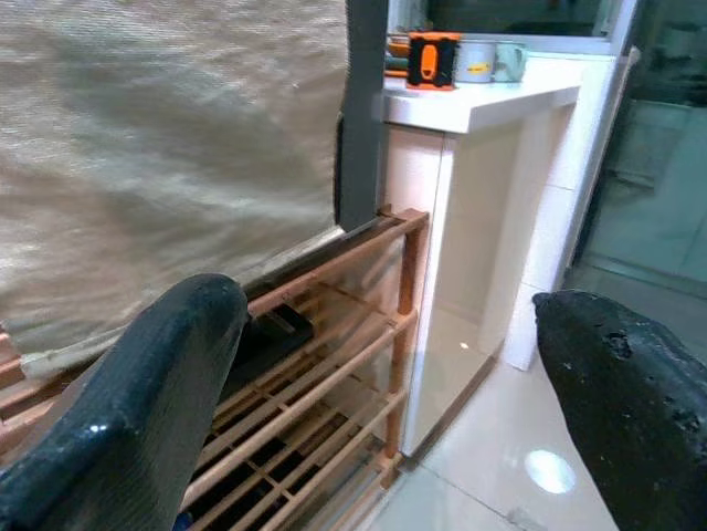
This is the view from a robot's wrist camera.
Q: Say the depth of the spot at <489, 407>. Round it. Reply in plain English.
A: The estimated depth of the spot at <489, 407> from the camera is 1.06 m.
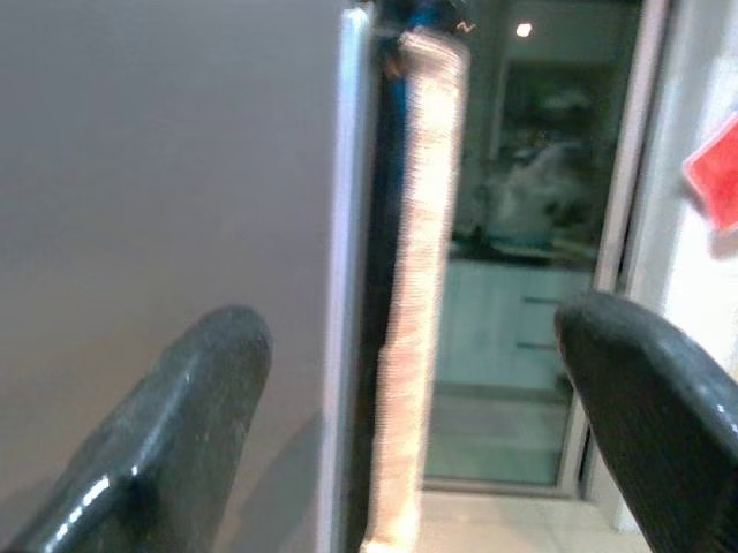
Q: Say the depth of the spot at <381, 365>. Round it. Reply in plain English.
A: The estimated depth of the spot at <381, 365> from the camera is 0.18 m.
